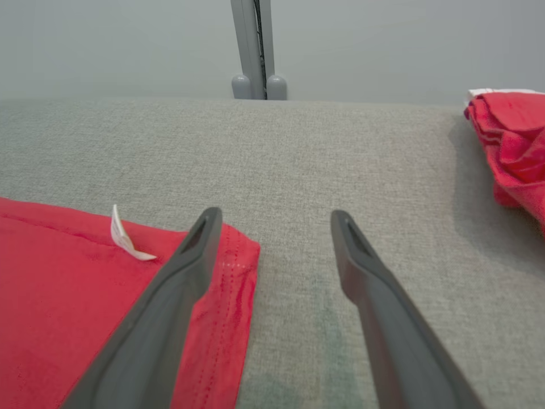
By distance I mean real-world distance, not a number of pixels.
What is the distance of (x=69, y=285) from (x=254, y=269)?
3.95 inches

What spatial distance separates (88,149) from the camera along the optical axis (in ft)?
0.77

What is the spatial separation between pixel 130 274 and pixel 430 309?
0.15 meters

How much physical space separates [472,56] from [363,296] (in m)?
0.54

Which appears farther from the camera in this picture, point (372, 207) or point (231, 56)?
point (231, 56)

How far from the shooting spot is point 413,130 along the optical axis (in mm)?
230

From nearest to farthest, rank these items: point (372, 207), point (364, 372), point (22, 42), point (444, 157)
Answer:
point (364, 372), point (372, 207), point (444, 157), point (22, 42)

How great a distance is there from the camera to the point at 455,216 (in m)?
0.17

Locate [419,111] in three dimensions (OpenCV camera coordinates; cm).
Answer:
(13.7, -8.7, 25.1)

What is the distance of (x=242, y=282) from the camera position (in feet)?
0.45

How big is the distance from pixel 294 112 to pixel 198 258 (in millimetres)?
205

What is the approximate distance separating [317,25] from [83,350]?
512 mm

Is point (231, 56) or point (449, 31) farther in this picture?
point (231, 56)

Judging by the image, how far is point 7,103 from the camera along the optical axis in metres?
0.31

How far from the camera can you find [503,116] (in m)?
0.17

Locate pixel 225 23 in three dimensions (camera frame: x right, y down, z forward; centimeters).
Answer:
(-8.1, -31.3, 46.9)

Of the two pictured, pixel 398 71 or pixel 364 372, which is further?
pixel 398 71

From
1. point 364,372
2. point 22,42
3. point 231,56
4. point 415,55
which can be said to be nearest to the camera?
point 364,372

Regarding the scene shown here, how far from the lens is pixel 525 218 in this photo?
162mm

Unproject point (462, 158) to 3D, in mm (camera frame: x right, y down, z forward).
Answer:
(142, -34, 200)

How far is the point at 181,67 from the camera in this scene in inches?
21.52

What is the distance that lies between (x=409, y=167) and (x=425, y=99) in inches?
15.89

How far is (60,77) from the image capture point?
0.62m
